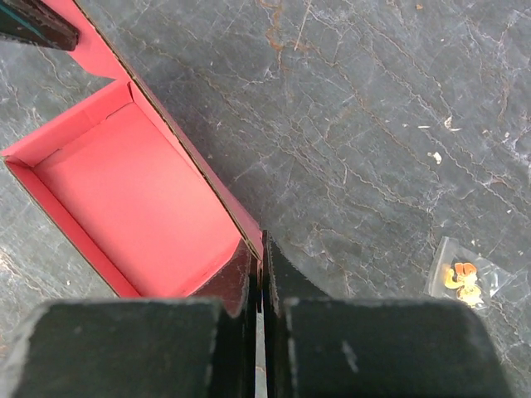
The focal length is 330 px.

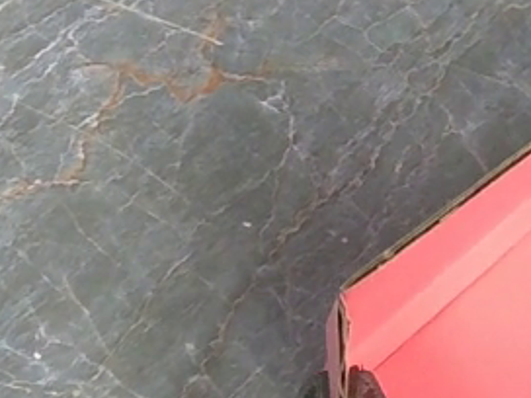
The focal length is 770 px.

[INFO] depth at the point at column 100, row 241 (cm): 22.4
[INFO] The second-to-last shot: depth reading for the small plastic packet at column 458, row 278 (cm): 21.3
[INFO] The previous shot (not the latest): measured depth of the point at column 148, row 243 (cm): 21.2
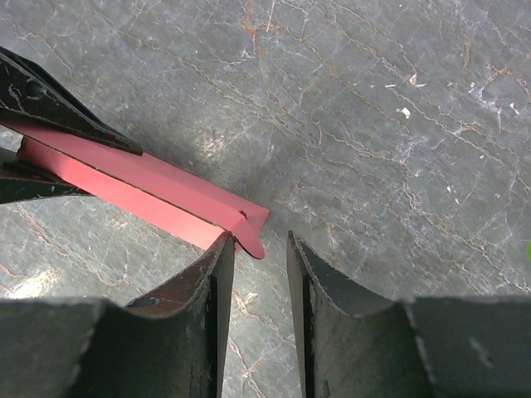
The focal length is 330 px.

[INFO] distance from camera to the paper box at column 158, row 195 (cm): 16.3
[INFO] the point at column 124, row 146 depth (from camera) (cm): 19.6
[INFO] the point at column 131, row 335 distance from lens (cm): 4.0
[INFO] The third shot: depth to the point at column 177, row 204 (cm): 16.1
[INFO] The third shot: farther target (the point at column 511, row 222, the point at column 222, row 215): point at column 511, row 222
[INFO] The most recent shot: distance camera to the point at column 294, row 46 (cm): 24.7
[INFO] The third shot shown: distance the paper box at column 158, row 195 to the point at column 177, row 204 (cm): 1.1
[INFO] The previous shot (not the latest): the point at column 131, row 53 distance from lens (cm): 24.1
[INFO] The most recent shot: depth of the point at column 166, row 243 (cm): 25.4
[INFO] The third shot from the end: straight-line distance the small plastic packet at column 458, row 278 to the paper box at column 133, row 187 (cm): 22.3
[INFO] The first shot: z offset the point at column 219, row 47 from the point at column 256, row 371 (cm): 13.5
